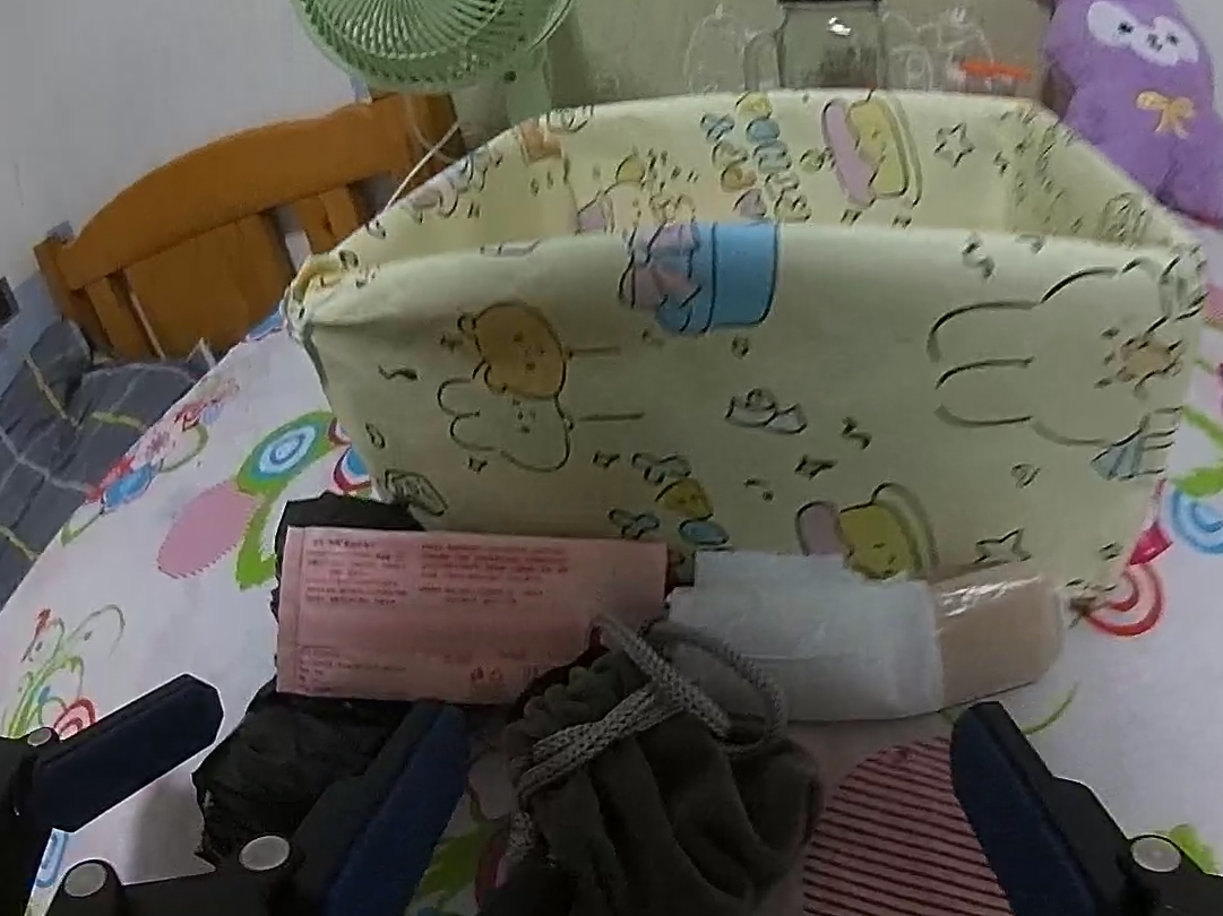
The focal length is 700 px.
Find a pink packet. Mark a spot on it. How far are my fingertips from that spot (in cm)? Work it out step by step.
Where the fingertips would meet: pixel (714, 714), depth ≈ 12.9 cm
Pink packet: pixel (459, 618), depth ≈ 14.7 cm
Forward = object depth − fingertip depth = 14.7 − 12.9 = 1.8 cm
Right of the fingertips ≈ -5.6 cm
Down from the fingertips ≈ -1.5 cm
Straight-line distance = √(forward² + right² + down²) = √(1.8² + (-5.6)² + (-1.5)²) = 6.1 cm
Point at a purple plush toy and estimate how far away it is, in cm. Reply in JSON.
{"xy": [1138, 71], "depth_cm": 33.5}
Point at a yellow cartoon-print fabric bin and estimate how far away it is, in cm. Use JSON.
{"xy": [886, 331], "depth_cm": 11.5}
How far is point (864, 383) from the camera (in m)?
0.124
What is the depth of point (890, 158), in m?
0.219
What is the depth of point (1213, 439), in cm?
20.2
